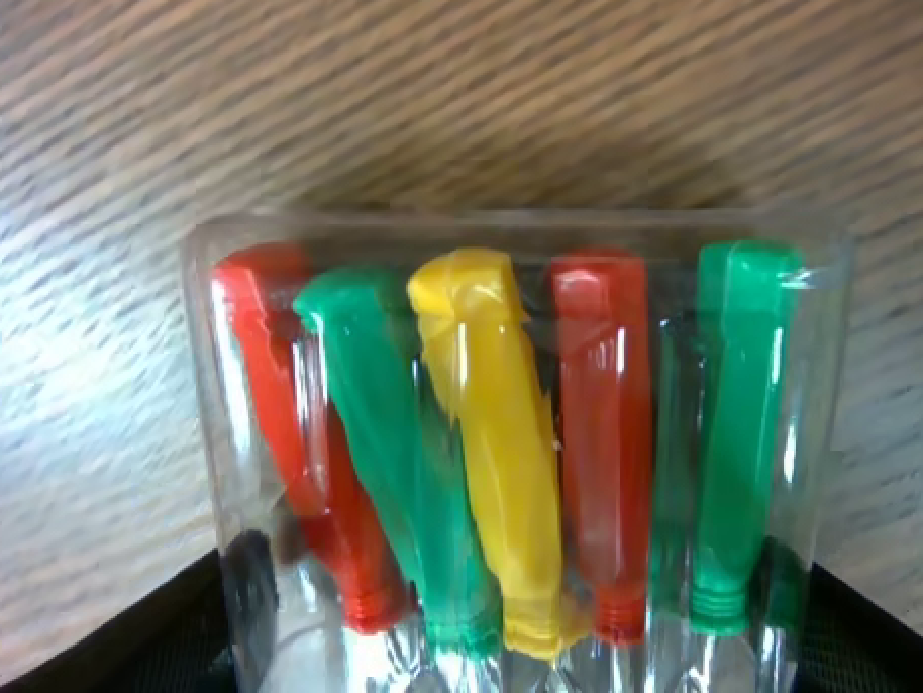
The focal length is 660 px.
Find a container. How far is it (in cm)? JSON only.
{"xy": [516, 388], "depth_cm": 7.2}
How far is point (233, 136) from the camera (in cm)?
8.4
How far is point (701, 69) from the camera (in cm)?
8.1
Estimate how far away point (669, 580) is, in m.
0.08
